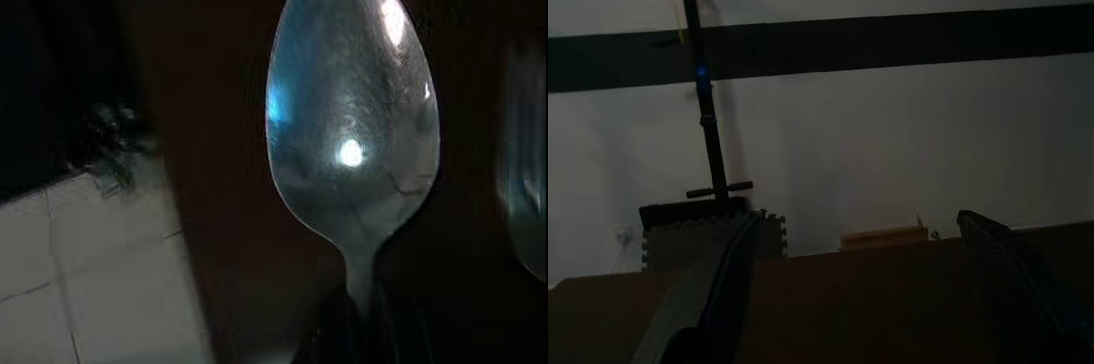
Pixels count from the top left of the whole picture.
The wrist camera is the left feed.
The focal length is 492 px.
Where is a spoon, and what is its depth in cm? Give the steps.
Location: (351, 107)
Edge pixels: (266, 134), (439, 125)
Size in the image = sqrt((439 - 266)**2 + (134 - 125)**2) = 173 px
True size ~ 3.9 cm
Depth = focal length * true size / size in the image = 492 * 3.9 / 173 = 11.1 cm
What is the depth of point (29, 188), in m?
0.833
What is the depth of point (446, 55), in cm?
11.2
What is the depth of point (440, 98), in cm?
11.1
